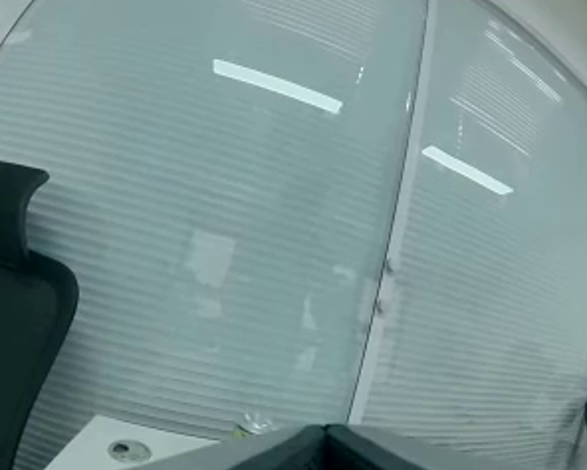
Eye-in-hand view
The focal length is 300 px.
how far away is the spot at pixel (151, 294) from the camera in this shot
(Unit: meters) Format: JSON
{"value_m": 0.553}

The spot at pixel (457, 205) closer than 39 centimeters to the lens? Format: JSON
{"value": false}

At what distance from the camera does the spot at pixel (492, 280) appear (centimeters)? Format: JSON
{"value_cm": 71.2}

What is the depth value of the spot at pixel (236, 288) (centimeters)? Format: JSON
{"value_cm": 58.5}

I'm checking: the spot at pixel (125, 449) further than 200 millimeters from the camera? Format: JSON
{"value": true}

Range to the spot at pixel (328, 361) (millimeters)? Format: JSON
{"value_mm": 593}

